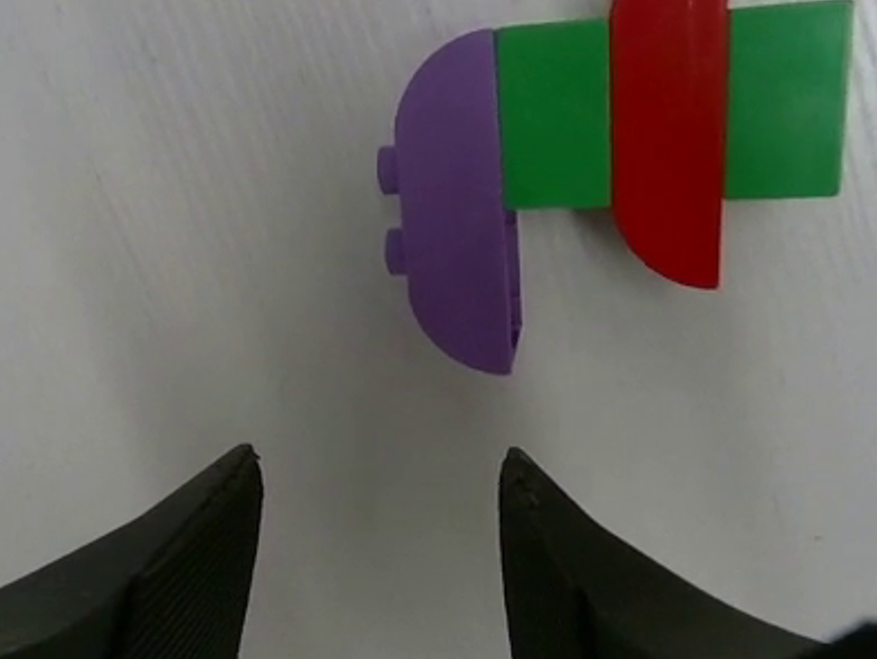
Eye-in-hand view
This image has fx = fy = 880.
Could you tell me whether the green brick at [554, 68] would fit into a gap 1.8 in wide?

yep

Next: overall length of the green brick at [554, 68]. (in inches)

approximately 1.2 in

